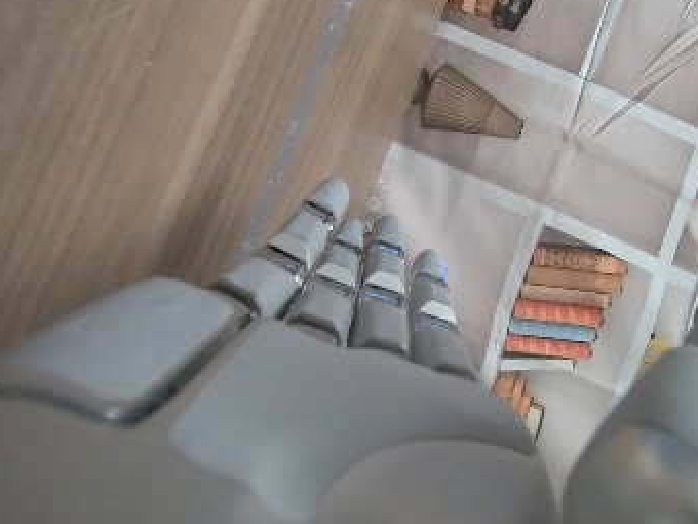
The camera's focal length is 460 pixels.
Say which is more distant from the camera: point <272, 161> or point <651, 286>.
point <651, 286>
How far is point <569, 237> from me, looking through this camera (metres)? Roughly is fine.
0.49 m
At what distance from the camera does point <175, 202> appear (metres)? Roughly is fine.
0.19 m
